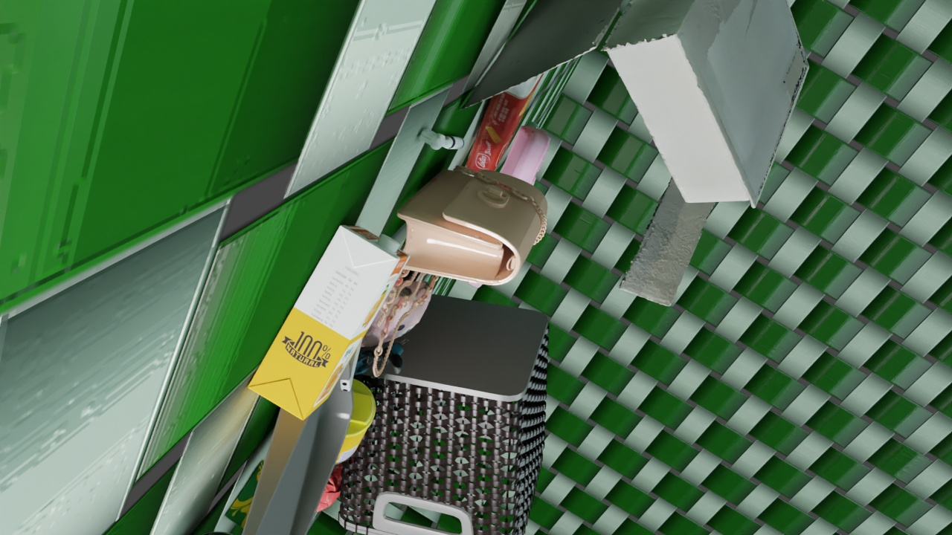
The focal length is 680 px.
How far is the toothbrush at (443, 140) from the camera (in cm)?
56.8
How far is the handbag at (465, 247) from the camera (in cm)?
66.1
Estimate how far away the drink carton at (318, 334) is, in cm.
44.1
